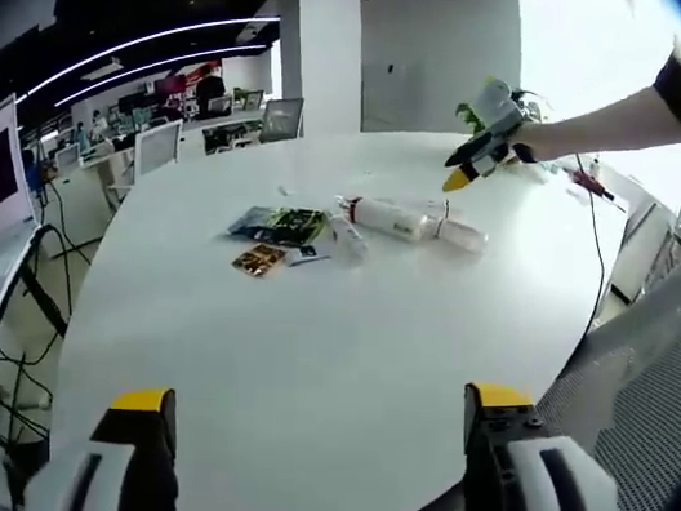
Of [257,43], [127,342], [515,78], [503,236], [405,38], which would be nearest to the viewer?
[127,342]

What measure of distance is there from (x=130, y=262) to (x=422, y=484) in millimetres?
519

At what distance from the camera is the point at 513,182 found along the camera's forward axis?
743 millimetres

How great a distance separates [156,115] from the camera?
314.8 cm

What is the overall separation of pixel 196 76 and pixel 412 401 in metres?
5.33

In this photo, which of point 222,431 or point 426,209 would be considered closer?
point 222,431

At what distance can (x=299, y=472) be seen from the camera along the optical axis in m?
0.16

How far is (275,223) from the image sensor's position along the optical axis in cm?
45.8

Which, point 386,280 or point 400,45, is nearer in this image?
point 386,280

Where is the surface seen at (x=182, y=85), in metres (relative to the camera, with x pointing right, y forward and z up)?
(-2.672, 3.455, 3.000)

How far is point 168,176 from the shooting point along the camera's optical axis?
0.78 meters

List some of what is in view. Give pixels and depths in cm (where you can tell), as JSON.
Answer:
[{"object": "mesh chair", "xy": [653, 368]}, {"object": "white table", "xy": [332, 368], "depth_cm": 24.4}]

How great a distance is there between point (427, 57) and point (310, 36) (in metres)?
1.35

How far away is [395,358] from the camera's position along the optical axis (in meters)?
0.25

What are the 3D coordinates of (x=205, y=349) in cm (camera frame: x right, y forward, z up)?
(-14.3, 25.2, -9.9)

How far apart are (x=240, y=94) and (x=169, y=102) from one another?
49.24 inches

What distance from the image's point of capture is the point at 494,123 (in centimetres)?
32.1

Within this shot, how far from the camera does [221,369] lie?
0.23 m
